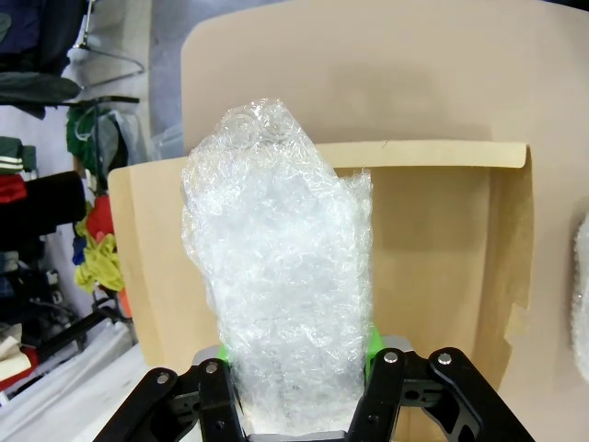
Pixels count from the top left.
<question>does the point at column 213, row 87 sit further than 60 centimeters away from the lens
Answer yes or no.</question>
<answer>no</answer>
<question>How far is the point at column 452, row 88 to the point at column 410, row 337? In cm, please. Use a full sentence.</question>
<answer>The point at column 452, row 88 and the point at column 410, row 337 sit about 22 centimeters from each other.</answer>
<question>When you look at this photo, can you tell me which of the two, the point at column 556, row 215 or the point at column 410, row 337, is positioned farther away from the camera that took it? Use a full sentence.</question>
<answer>When the point at column 556, row 215 and the point at column 410, row 337 are compared by camera distance, the farther is the point at column 410, row 337.</answer>
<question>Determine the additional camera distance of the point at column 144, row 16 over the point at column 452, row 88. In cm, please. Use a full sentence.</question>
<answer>The distance from the camera to the point at column 144, row 16 exceeds that to the point at column 452, row 88 by 102 centimeters.</answer>
